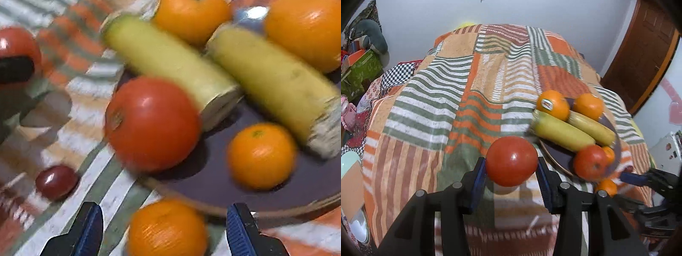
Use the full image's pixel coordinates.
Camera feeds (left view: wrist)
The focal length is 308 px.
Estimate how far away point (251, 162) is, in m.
0.14
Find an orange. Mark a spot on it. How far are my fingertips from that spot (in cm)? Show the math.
Where the fingertips would meet: pixel (164, 221), depth ≈ 12.9 cm
Orange: pixel (168, 237), depth ≈ 12.5 cm
Ahead = object depth - fingertip depth = 12.5 - 12.9 = -0.4 cm
Right of the fingertips ≈ 0.1 cm
Down from the fingertips ≈ 0.6 cm
Total distance = sqrt(ahead^2 + right^2 + down^2) = sqrt((-0.4)^2 + 0.1^2 + 0.6^2) = 0.7 cm
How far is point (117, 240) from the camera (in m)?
0.15
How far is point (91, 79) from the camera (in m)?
0.26
